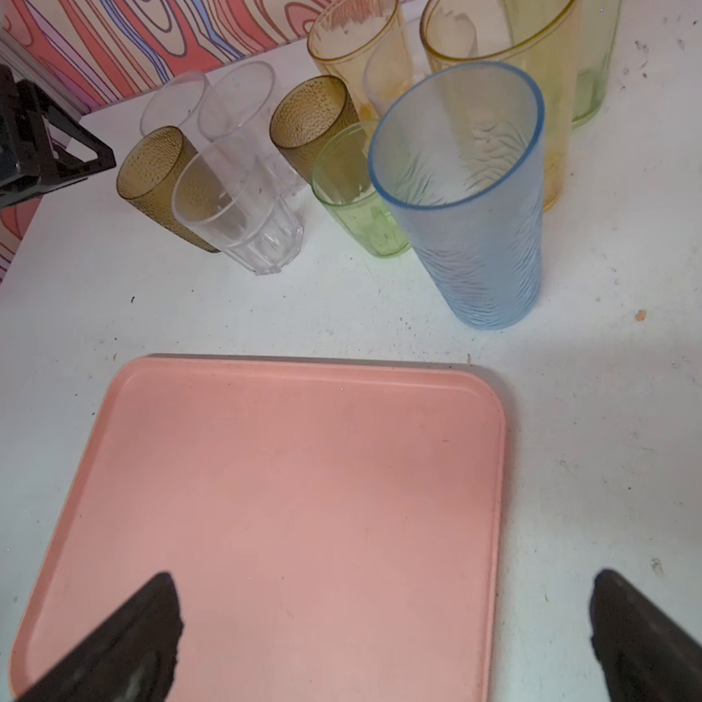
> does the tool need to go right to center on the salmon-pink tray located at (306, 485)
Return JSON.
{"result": false}
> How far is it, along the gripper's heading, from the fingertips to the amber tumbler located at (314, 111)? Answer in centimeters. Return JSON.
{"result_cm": 37.7}
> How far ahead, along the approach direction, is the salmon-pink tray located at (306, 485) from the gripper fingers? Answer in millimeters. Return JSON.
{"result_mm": 178}
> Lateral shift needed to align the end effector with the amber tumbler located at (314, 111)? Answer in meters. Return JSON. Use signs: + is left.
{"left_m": 0.052}
